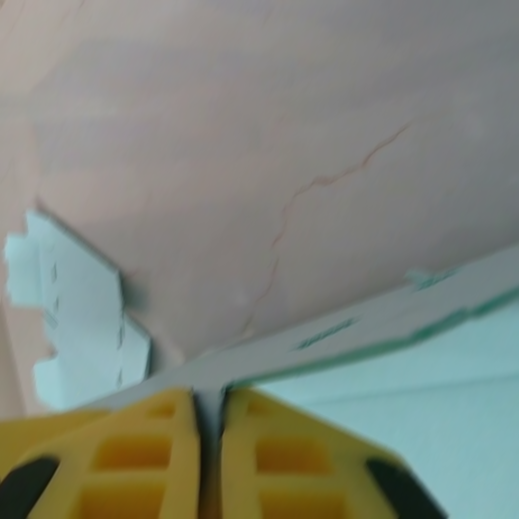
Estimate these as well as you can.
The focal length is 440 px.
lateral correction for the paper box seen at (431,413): right
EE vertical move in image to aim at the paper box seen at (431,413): down
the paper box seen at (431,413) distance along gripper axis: 0.058 m
